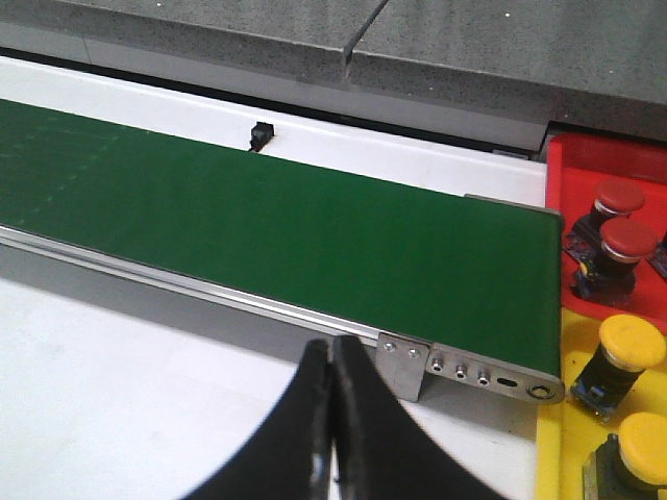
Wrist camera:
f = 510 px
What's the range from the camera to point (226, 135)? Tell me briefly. 60.0 cm from the camera.
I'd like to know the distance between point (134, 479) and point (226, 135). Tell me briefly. My estimate is 38.5 cm.
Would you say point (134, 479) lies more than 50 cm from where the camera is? No
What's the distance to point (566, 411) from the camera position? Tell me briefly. About 36.1 cm from the camera.
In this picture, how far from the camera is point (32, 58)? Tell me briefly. 72.4 cm, roughly.
